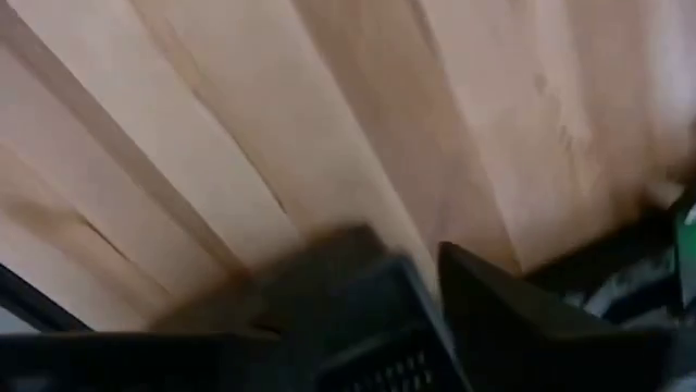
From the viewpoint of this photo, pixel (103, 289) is 0.191 meters away.
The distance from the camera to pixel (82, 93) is 0.147 meters.
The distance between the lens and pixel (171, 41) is 0.141 meters.
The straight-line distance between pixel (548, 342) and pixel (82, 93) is 0.186 meters.
